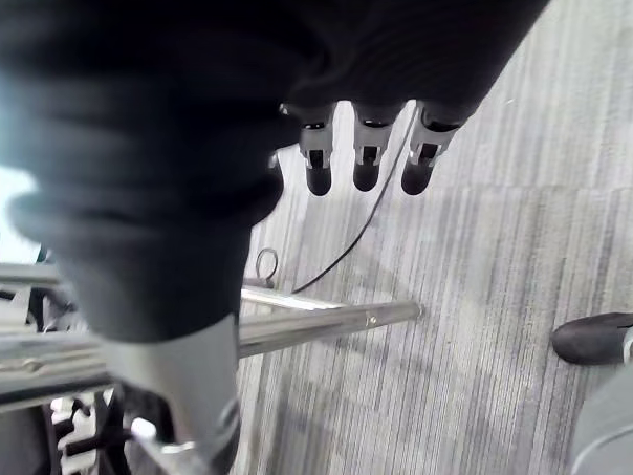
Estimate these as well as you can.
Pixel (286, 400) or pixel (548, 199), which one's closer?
pixel (548, 199)
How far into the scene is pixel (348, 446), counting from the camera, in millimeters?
661 millimeters.
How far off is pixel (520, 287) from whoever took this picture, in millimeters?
It's roughly 528 millimeters from the lens.
